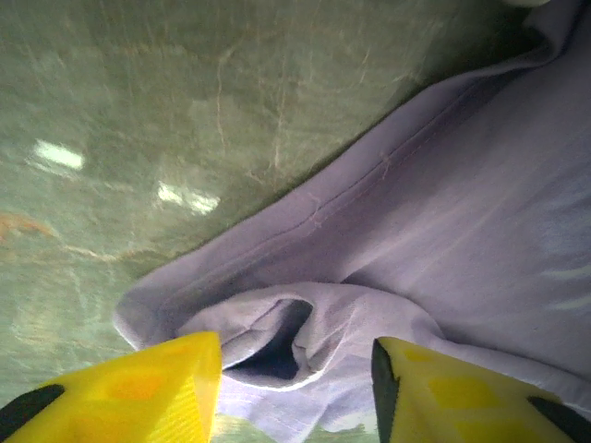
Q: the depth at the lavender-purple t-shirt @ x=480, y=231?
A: Roughly 0.176 m.
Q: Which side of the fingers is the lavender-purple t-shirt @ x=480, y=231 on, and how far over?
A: Right by 0.090 m.
